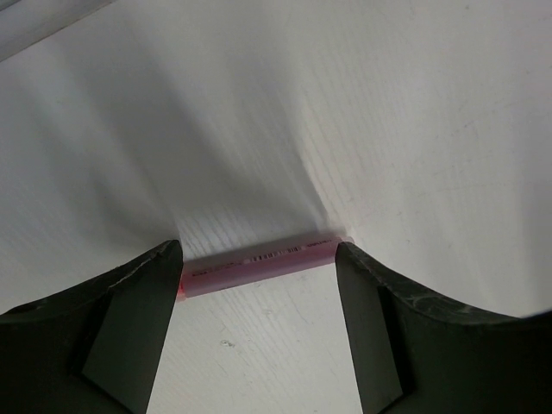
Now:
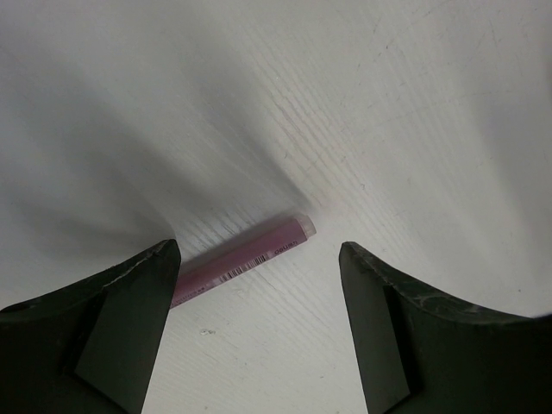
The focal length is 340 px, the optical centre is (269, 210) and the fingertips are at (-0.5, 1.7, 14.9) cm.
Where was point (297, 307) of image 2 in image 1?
[313, 337]
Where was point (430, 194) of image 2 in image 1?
[464, 262]
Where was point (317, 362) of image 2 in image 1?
[316, 395]
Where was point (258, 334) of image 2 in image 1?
[271, 355]
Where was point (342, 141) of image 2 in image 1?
[402, 198]
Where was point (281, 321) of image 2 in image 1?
[296, 348]
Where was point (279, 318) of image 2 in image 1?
[295, 345]
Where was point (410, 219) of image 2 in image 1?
[439, 280]
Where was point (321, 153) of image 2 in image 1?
[380, 206]
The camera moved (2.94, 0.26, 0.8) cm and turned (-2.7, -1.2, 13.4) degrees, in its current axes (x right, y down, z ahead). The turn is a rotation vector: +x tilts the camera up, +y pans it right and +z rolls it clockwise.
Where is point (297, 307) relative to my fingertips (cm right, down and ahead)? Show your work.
Match in image 1: (313, 337)
Lens distortion: small
Corrected for the turn = (313, 337) rotated by (2.7, 1.2, -13.4) degrees = (346, 305)
Parallax in x = 346 - 297 = 49 px
Pixels from centre = 346 - 269 = 77 px
Depth = (focal length · move right - pixels from centre · move ahead) / parallax = (340 · 2.94 - 77 · 0.8) / 49 = (999.6 - 61.6) / 49 = 938 / 49 = 19.1 cm
Right of the camera = (x - centre x) · depth / focal length = (297 - 269) · 19.1 / 340 = 1.6 cm
Down from the camera = (y - centre y) · depth / focal length = (307 - 210) · 19.1 / 340 = 5.4 cm
From the fingertips = (right, down, depth) - fingertips = (1.6, 5.4, 19.1) - (-0.5, 1.7, 14.9) = (2.1, 3.7, 4.2) cm
Would closing now pinch that exact spot? no
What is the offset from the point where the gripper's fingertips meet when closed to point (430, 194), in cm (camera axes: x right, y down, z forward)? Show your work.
Match in image 1: (464, 262)
Lens distortion: small
Corrected for the turn = (464, 262) rotated by (2.7, 1.2, -13.4) degrees = (478, 199)
Parallax in x = 478 - 430 = 48 px
Pixels from centre = 478 - 269 = 209 px
Depth = (focal length · move right - pixels from centre · move ahead) / parallax = (340 · 2.94 - 209 · 0.8) / 48 = (999.6 - 167.2) / 48 = 832.4 / 48 = 17.3 cm
Right of the camera = (x - centre x) · depth / focal length = (430 - 269) · 17.3 / 340 = 8.2 cm
Down from the camera = (y - centre y) · depth / focal length = (194 - 210) · 17.3 / 340 = -0.8 cm
From the fingertips = (right, down, depth) - fingertips = (8.2, -0.8, 17.3) - (-0.5, 1.7, 14.9) = (8.7, -2.5, 2.4) cm
Would closing now pinch that exact spot? no
